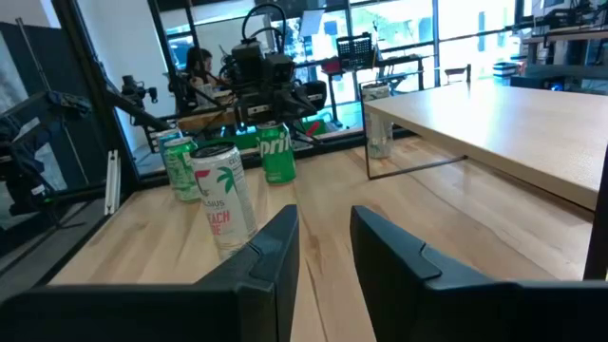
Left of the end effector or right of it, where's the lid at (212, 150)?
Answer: I'm going with left.
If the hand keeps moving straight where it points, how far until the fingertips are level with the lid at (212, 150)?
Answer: That'd be 239 millimetres.
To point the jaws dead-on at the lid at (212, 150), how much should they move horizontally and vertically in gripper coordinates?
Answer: It's 113 millimetres to the left and 44 millimetres down in the gripper's frame.
